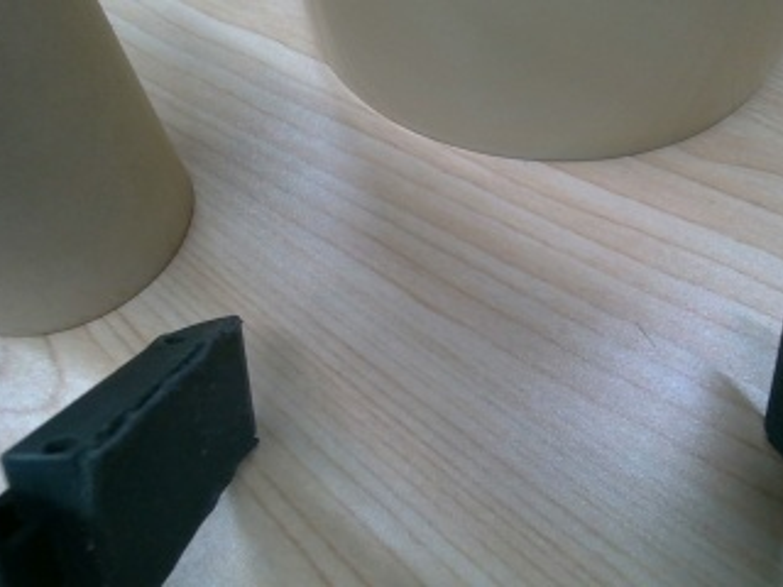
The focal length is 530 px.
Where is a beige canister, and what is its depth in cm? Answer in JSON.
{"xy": [522, 79], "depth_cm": 10.5}
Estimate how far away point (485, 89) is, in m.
0.109
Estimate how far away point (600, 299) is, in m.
0.107
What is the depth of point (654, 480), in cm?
9.1
